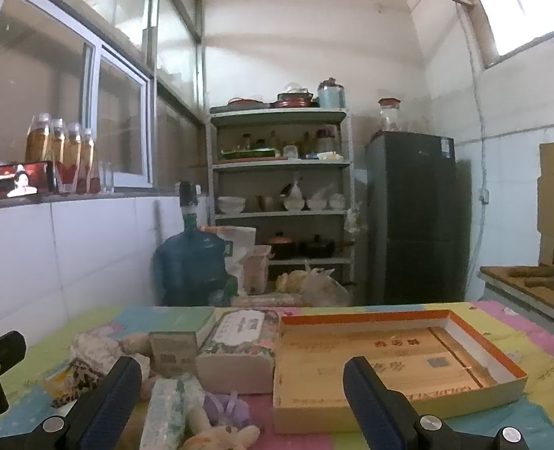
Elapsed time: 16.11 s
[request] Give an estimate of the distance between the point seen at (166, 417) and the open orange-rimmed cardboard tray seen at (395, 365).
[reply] roughly 29.1 cm
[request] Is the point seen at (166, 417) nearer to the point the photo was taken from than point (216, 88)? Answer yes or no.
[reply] yes
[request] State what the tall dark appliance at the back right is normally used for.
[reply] Keeping food cold
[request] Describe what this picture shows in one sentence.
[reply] A robot gripper's view of a kitchen-like room shows a colorful table holding a shallow open tray, boxes and assorted small items, with a metal shelf of cookware and a dark refrigerator behind it.
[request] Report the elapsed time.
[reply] 16.11 s
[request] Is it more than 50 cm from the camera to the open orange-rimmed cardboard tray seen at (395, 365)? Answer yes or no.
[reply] no
